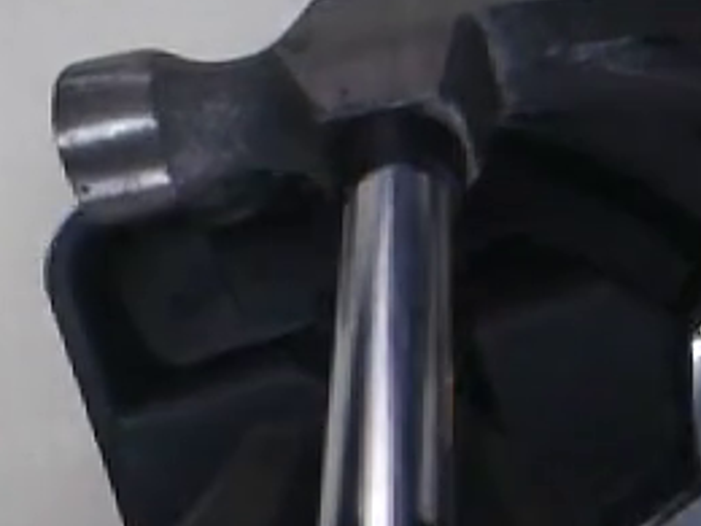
**I want to know how far the point at 451,422 is from the camera.
A: 7.0 in B: 4.8 in C: 3.3 in**
B

**How far does the point at 60,473 sit from the point at 411,138?
A: 6.6 in B: 3.6 in C: 12.1 in**
A

**depth from camera for the point at 411,138
A: 10.5 in B: 5.2 in C: 21.1 in D: 2.6 in**
B

**Find the depth of the point at 198,395.
A: 5.0 in B: 9.7 in C: 1.3 in D: 2.6 in**
B

**How distant is the point at 74,227 from the point at 451,422?
A: 5.5 in B: 3.9 in**
A

**Given 20 in, is the point at 1,292 nearer the camera than that?
A: Yes B: No**
A

**Tell me the distance from the viewpoint to the point at 109,31.
A: 21.0 in B: 10.7 in C: 5.4 in D: 41.4 in**
B

**Check: the point at 74,227 nearer than 4 in to camera?
A: No B: Yes**
A

